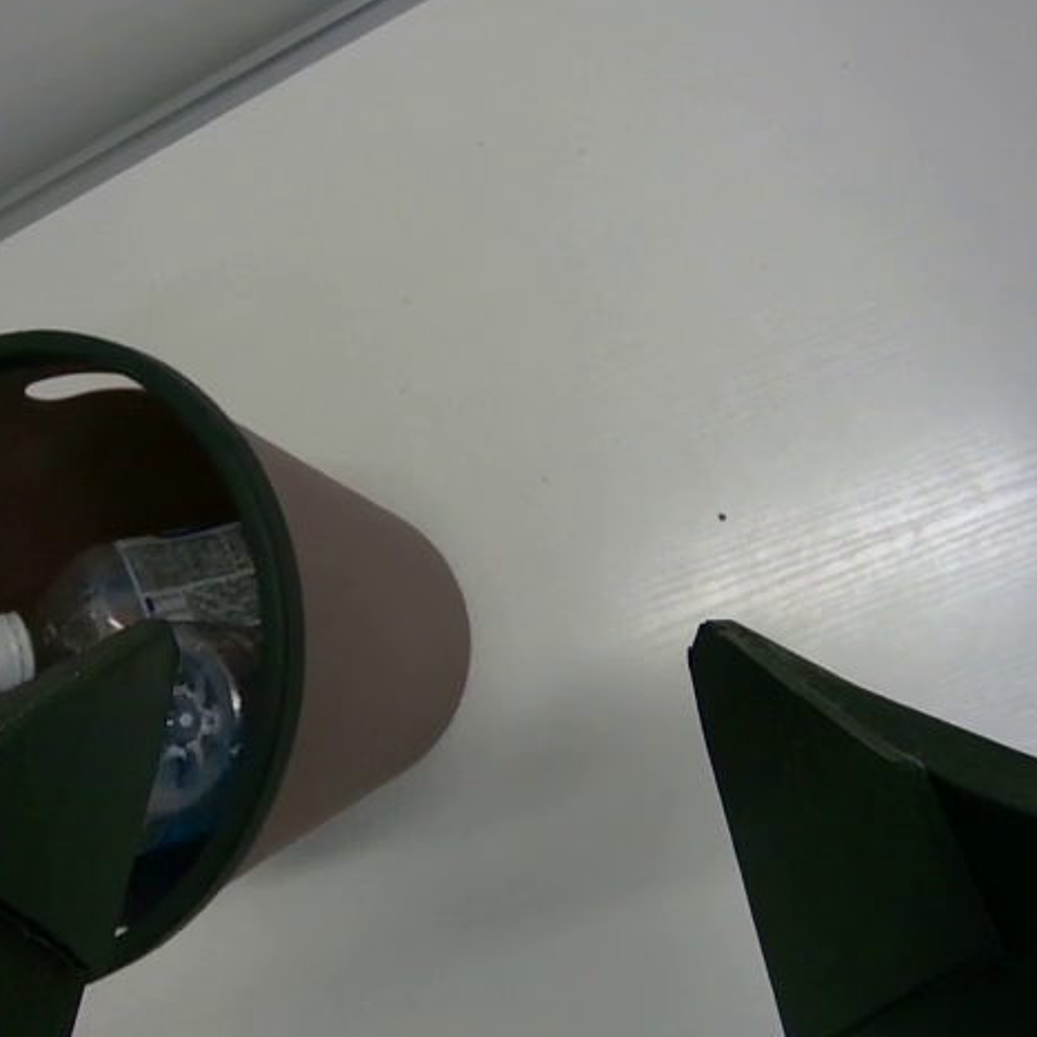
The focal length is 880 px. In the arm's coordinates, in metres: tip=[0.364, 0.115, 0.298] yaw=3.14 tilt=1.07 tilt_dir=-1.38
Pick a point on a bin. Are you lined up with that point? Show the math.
Bin: at (351, 638)
Going straight down, the gripper lands at: (638, 660)
Offset right in the image ≈ -0.083 m
Offset up in the image ≈ 0.007 m
Image right, in the arm's axes = (cos(yaw), sin(yaw)) = (cos(3.14), sin(3.14)) = (-1.000, 0.002)
Image up, in the arm's axes = (-sin(yaw), cos(yaw)) = (-0.002, -1.000)
Move = offset right × image right + offset up × image up = -0.083 × (-1.000, 0.002) + 0.007 × (-0.002, -1.000) = (0.083, -0.007) m
New position = tip + move = (0.364, 0.115) + (0.083, -0.007) = (0.447, 0.108) m
Length of the move = √(0.083² + (-0.007)²) = 0.083 m
Lined up (within 0.02 m)? 0.083 ≥ 0.02, so no
